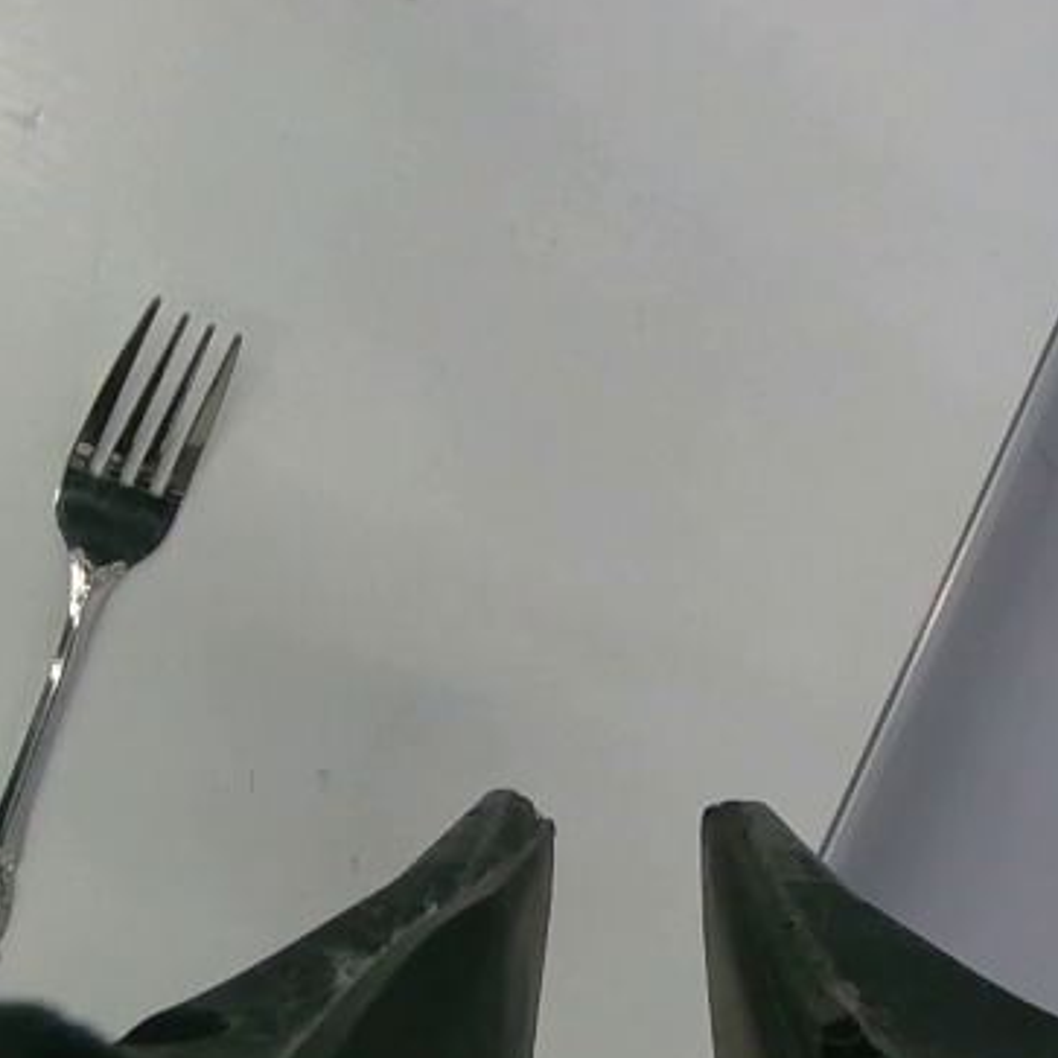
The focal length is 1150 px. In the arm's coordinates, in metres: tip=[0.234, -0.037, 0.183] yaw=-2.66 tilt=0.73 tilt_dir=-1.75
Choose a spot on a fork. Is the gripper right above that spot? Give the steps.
Fork: at (120, 494)
Going straight down, the gripper lands at: (304, 552)
Offset right in the image ≈ -0.042 m
Offset up in the image ≈ 0.019 m
Image right, in the arm's axes = (cos(yaw), sin(yaw)) = (cos(-2.66), sin(-2.66)) = (-0.886, -0.463)
Image up, in the arm's axes = (-sin(yaw), cos(yaw)) = (0.463, -0.886)
Move = offset right × image right + offset up × image up = -0.042 × (-0.886, -0.463) + 0.019 × (0.463, -0.886) = (0.046, 0.003) m
Goal = tip + move = (0.234, -0.037) + (0.046, 0.003) = (0.280, -0.034) m
Distance to move = √(0.046² + 0.003²) = 0.046 m
Lined up (within 0.02 m)? 0.046 ≥ 0.02, so no
